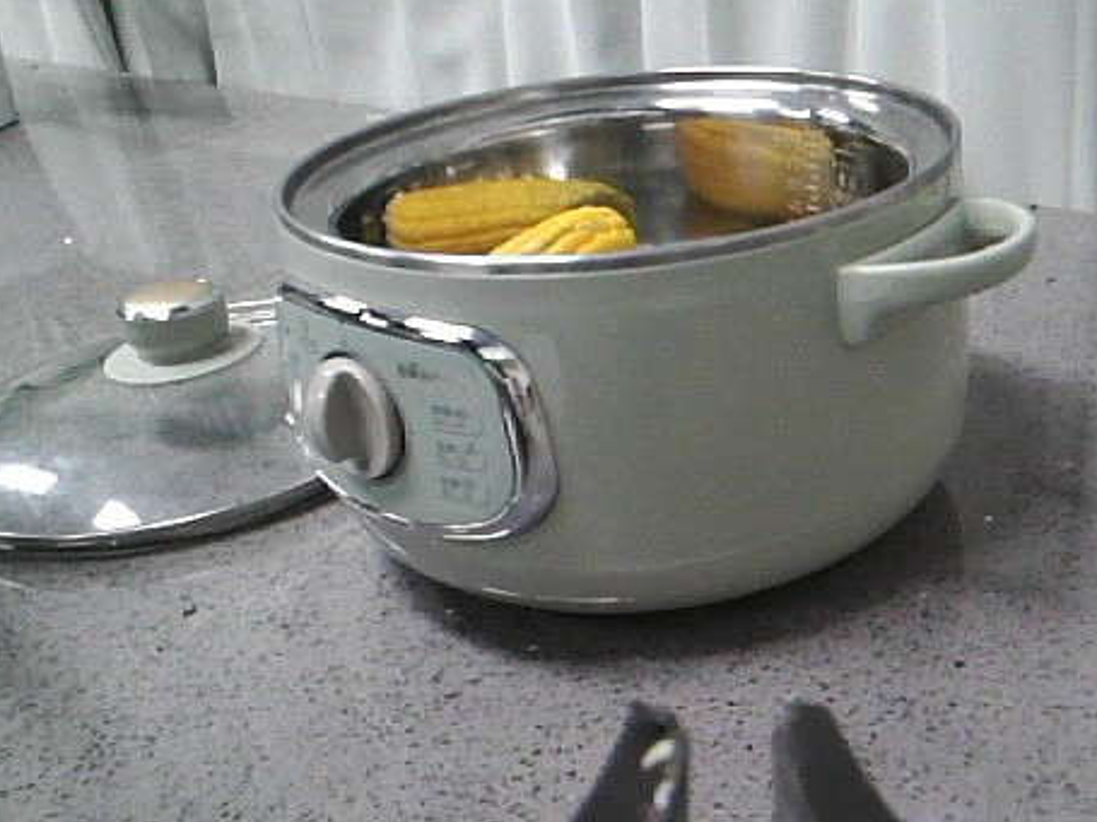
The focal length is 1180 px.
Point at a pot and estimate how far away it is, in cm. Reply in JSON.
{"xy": [678, 420], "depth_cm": 34.4}
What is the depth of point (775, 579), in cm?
38.2
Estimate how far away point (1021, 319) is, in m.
0.593
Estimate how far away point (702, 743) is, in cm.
34.9
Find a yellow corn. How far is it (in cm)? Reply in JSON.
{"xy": [770, 169], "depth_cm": 47.3}
